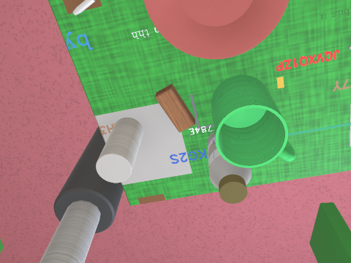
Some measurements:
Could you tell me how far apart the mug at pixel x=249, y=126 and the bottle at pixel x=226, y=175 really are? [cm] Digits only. 9.5
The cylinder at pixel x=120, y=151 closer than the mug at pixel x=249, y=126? Yes
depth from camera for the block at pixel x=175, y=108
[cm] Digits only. 38.8
